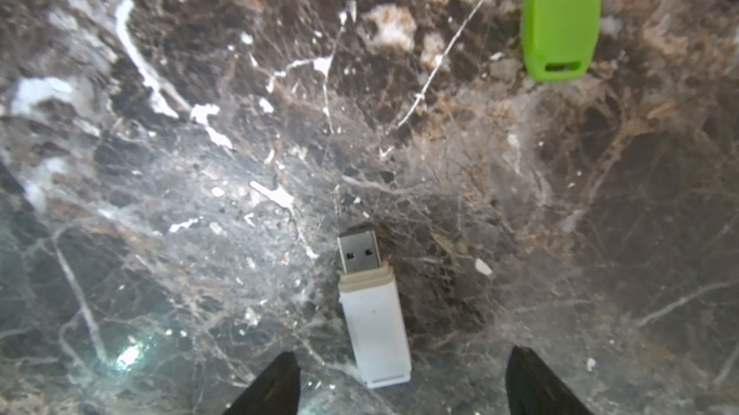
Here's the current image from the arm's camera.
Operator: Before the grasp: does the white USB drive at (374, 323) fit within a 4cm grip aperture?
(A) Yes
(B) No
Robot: A
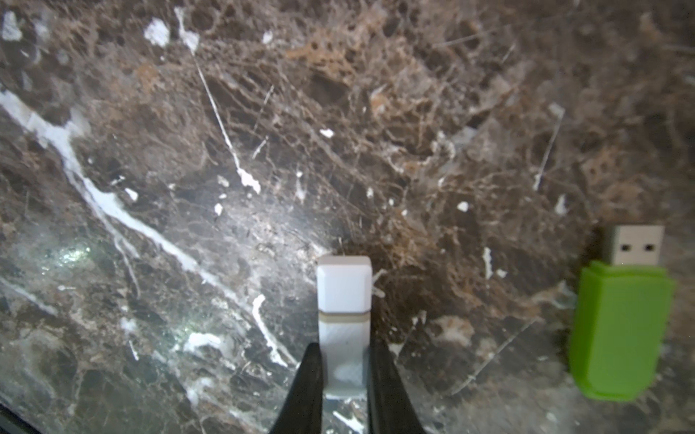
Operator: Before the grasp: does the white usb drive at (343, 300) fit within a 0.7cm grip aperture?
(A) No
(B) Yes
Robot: A
